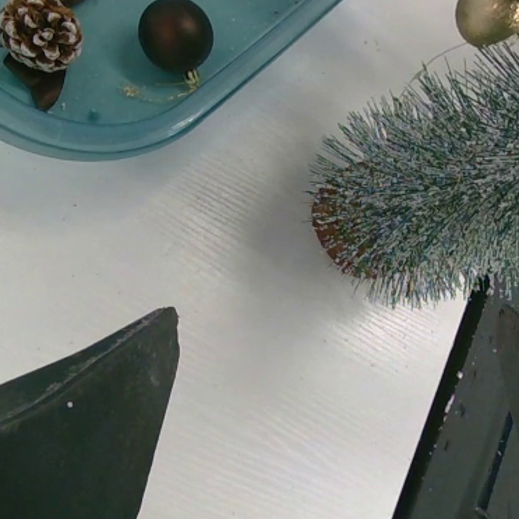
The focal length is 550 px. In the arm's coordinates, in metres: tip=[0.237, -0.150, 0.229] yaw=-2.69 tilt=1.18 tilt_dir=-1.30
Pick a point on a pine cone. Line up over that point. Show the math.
Pine cone: pixel (41, 35)
Where the gripper would land: (198, 365)
Offset right in the picture ≈ -0.108 m
Offset up in the picture ≈ 0.180 m
Picture right, in the arm's axes = (cos(yaw), sin(yaw)) = (cos(-2.69), sin(-2.69)) = (-0.900, -0.436)
Picture up, in the arm's axes = (-sin(yaw), cos(yaw)) = (0.436, -0.900)
Move = offset right × picture right + offset up × picture up = -0.108 × (-0.900, -0.436) + 0.180 × (0.436, -0.900) = (0.176, -0.115) m
Target = tip + move = (0.237, -0.150) + (0.176, -0.115) = (0.413, -0.265) m
Distance to move = √(0.176² + (-0.115)²) = 0.210 m
Lined up before moving (within 0.02 m)? 0.210 ≥ 0.02, so no
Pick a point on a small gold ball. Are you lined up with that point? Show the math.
Small gold ball: pixel (491, 10)
Where the gripper would land: (198, 365)
Offset right in the picture ≈ 0.108 m
Offset up in the picture ≈ 0.172 m
Picture right, in the arm's axes = (cos(yaw), sin(yaw)) = (cos(-2.69), sin(-2.69)) = (-0.900, -0.436)
Picture up, in the arm's axes = (-sin(yaw), cos(yaw)) = (0.436, -0.900)
Move = offset right × picture right + offset up × picture up = 0.108 × (-0.900, -0.436) + 0.172 × (0.436, -0.900) = (-0.022, -0.202) m
Target = tip + move = (0.237, -0.150) + (-0.022, -0.202) = (0.215, -0.352) m
Distance to move = √((-0.022)² + (-0.202)²) = 0.203 m
Lined up (within 0.02 m)? 0.203 ≥ 0.02, so no
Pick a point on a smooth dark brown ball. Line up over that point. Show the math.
Smooth dark brown ball: pixel (175, 27)
Where the gripper would land: (198, 365)
Offset right in the picture ≈ -0.036 m
Offset up in the picture ≈ 0.205 m
Picture right, in the arm's axes = (cos(yaw), sin(yaw)) = (cos(-2.69), sin(-2.69)) = (-0.900, -0.436)
Picture up, in the arm's axes = (-sin(yaw), cos(yaw)) = (0.436, -0.900)
Move = offset right × picture right + offset up × picture up = -0.036 × (-0.900, -0.436) + 0.205 × (0.436, -0.900) = (0.122, -0.169) m
Target = tip + move = (0.237, -0.150) + (0.122, -0.169) = (0.359, -0.319) m
Distance to move = √(0.122² + (-0.169)²) = 0.208 m
Lined up before moving (within 0.02 m)? 0.208 ≥ 0.02, so no
